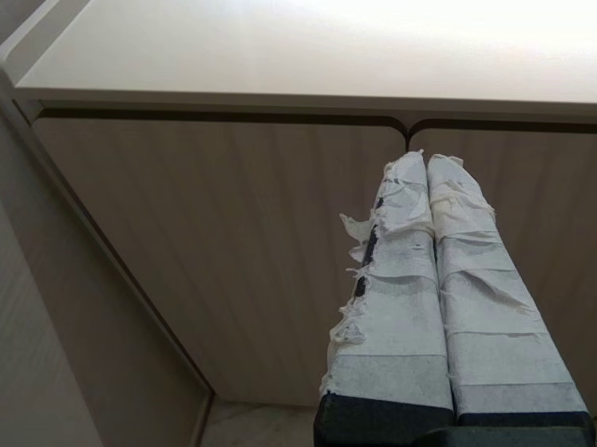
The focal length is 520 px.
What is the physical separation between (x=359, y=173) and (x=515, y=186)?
0.175 meters

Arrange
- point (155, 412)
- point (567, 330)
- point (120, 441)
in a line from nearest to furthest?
1. point (567, 330)
2. point (120, 441)
3. point (155, 412)

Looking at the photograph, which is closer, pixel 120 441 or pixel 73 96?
pixel 73 96

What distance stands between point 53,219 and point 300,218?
0.332 m

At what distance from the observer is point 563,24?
550 millimetres

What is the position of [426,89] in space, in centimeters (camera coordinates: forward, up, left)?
(50.2, 13.3, -12.7)

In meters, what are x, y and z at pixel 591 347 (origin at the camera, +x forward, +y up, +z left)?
(0.821, -0.208, -0.488)

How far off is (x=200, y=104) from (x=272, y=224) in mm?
188

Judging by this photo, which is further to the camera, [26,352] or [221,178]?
[26,352]

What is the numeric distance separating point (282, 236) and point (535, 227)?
32.5 centimetres

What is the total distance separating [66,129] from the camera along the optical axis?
610 millimetres

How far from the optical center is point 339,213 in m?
0.650

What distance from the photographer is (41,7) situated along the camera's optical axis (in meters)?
0.631

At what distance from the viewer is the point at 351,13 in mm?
611

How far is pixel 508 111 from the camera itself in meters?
0.485

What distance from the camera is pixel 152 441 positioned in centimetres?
107.4

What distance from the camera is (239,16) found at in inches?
24.78
